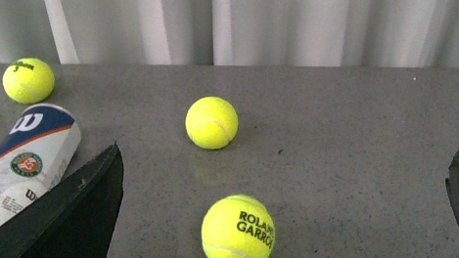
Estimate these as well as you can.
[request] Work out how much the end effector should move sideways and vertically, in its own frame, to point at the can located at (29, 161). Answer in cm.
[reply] 23.5 cm left, then 21.3 cm down
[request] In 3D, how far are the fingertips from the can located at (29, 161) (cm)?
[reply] about 38.8 cm
